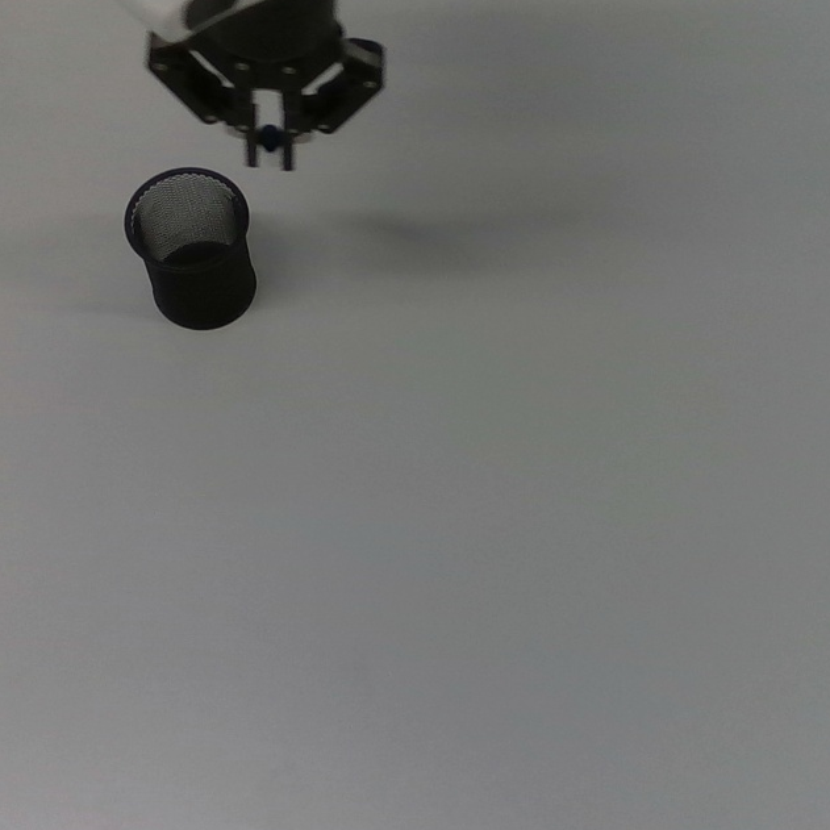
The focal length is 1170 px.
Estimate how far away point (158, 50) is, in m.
0.64
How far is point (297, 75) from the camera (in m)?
0.64
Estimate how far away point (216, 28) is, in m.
0.59
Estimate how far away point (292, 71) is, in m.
0.63
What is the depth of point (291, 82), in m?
0.64
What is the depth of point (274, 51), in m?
0.59
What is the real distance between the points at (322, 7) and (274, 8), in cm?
3.0
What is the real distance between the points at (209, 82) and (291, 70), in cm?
7.3
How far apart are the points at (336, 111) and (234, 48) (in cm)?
9.2
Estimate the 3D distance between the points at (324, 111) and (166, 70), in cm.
9.2
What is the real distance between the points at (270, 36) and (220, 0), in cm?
5.7
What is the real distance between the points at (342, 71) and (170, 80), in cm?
9.6
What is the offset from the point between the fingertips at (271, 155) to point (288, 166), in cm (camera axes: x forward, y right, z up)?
-0.9, 1.2, -0.8
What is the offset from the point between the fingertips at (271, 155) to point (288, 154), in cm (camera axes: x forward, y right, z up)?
-1.9, 1.3, -0.3
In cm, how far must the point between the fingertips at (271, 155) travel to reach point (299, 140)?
3.2
